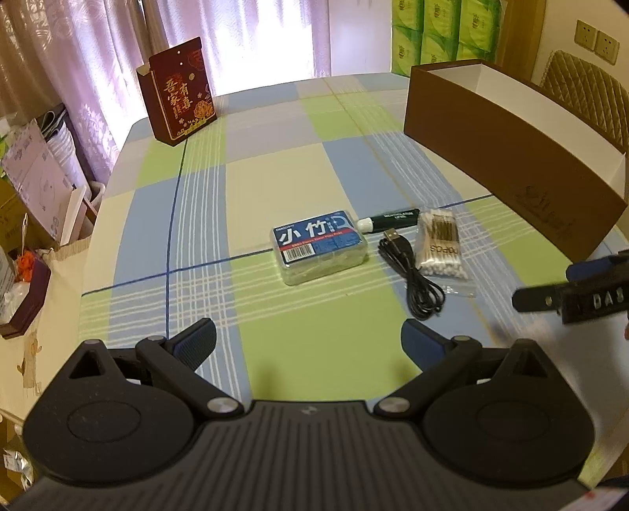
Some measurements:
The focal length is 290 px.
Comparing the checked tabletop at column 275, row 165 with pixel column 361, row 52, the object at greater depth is pixel column 361, row 52.
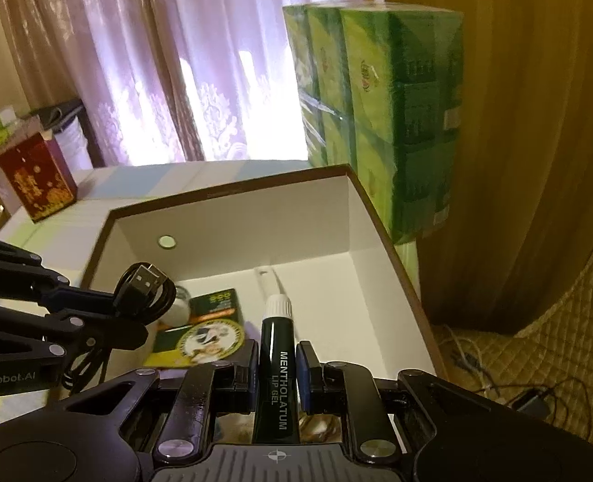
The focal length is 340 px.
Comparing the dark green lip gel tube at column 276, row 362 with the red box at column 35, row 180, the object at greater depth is the red box.
